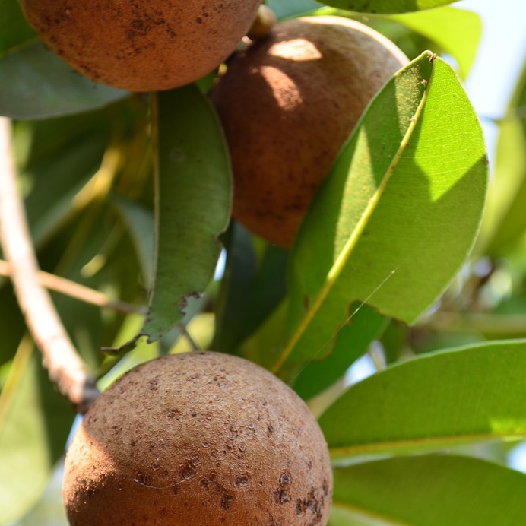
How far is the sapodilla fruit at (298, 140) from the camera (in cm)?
53.7
